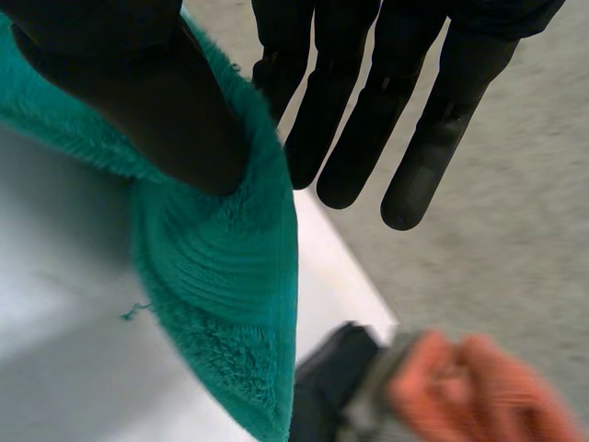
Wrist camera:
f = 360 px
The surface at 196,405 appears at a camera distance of 10 inches.
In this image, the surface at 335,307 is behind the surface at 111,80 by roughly 17 inches.
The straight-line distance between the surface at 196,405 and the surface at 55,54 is 10 inches.
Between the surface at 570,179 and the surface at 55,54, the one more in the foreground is the surface at 55,54.
